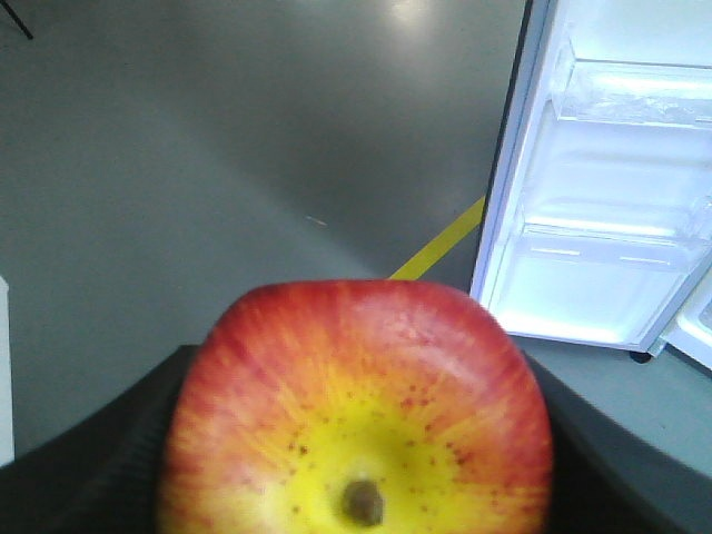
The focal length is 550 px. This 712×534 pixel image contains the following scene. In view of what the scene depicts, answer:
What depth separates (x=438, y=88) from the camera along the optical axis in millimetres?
1869

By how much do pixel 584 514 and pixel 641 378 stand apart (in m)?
1.252

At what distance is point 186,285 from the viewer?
1.380m

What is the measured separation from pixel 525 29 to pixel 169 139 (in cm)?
133.9

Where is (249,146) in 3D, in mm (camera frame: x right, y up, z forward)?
(-328, 320, 1718)

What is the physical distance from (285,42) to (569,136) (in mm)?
1576

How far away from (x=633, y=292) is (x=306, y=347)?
42.01 inches

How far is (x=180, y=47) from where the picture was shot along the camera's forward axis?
83.22 inches

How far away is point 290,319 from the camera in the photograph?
0.303ft

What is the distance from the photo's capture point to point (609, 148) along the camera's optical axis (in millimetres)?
780

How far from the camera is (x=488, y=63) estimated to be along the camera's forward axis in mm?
1949

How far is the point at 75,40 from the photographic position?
7.134 feet

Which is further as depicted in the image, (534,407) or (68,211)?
(68,211)

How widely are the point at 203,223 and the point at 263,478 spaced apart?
149.1cm

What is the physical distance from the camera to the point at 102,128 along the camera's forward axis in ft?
5.919

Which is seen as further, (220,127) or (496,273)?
(220,127)

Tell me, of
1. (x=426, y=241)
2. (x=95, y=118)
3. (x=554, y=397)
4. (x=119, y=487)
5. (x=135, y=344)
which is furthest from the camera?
(x=95, y=118)

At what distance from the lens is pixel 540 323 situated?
1.142m

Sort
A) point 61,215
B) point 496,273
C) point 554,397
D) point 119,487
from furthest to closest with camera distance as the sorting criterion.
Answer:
point 61,215 → point 496,273 → point 554,397 → point 119,487

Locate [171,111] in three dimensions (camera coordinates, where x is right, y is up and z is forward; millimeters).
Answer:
(-612, 459, 1851)

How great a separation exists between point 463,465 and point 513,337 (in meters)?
1.217

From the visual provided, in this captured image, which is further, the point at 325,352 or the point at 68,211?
the point at 68,211

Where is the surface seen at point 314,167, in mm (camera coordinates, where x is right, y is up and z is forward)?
(-122, 243, 1641)
